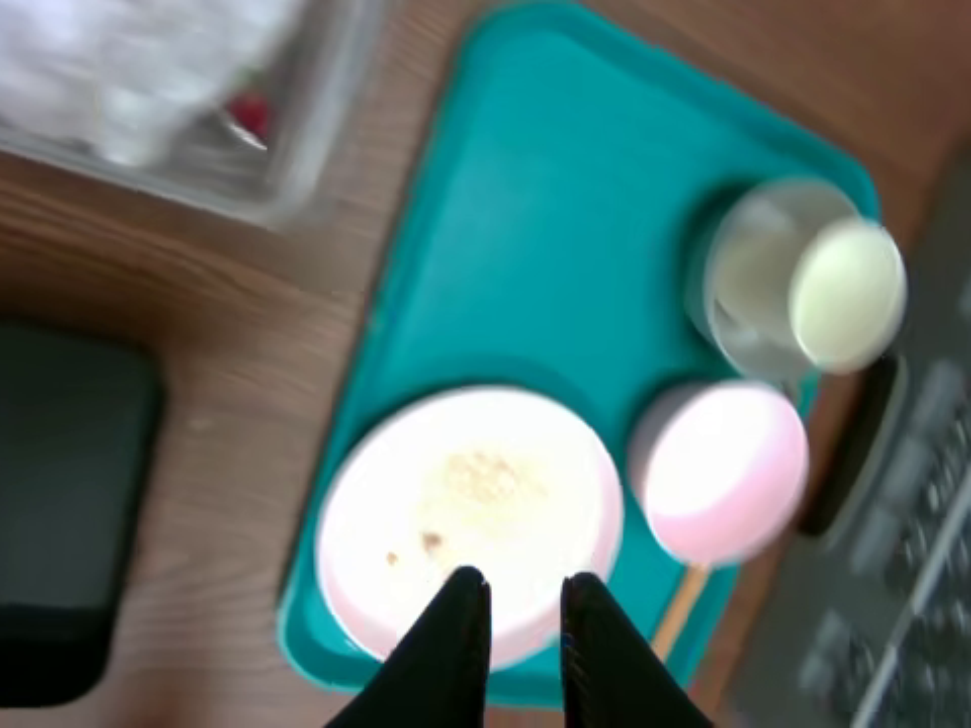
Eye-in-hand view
In the direction the gripper is pointing, how far off is the cup seen at x=798, y=280 in cm? Answer in JSON.

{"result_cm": 25.1}

Determine the left-right offset of the cup seen at x=798, y=280 from the fingertips. Measure in cm. Answer in JSON. Positive means right.

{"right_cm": 13.9}

